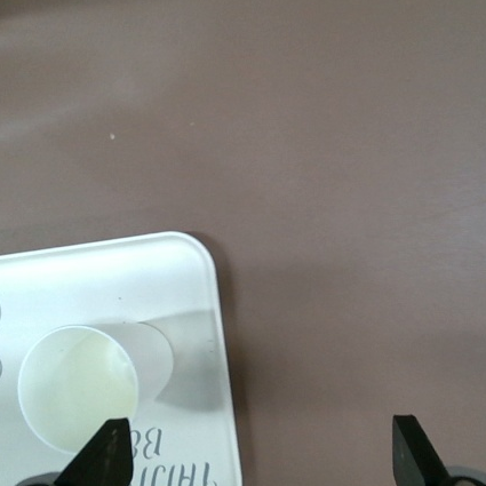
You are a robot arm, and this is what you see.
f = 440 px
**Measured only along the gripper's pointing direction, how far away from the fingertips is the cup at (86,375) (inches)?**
Approximately 7.1 in

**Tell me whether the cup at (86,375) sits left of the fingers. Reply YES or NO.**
YES

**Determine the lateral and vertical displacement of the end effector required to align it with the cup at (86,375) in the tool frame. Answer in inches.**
5.8 in to the left / 2.0 in down

